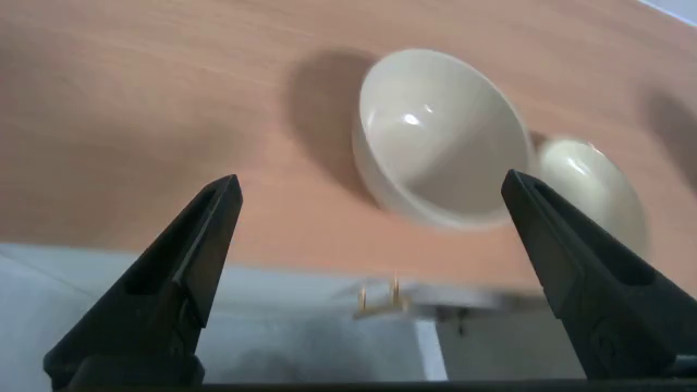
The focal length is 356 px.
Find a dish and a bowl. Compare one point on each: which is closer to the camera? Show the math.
Dish: pixel (594, 184), depth ≈ 38.0 cm
Bowl: pixel (441, 136), depth ≈ 30.2 cm
Compare the depths: 30.2 < 38.0
Closer: bowl
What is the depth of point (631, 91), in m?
0.531
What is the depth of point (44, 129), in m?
0.193
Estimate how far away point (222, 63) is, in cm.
25.9
